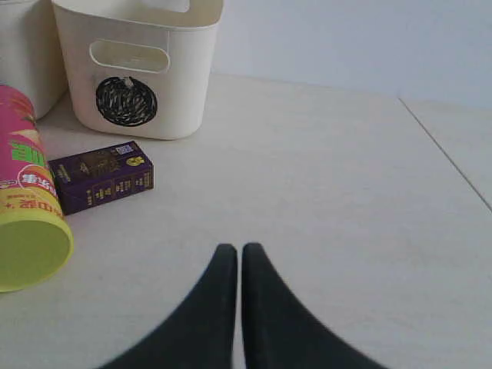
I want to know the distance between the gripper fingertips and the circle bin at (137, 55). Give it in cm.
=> 36 centimeters
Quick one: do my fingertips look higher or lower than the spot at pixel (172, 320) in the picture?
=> Higher
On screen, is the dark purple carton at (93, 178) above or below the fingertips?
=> Above
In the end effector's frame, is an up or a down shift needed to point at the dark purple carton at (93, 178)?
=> Down
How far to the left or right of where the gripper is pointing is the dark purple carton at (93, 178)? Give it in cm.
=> Left: 13 centimeters
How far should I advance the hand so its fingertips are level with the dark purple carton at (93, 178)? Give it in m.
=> 0.22 meters
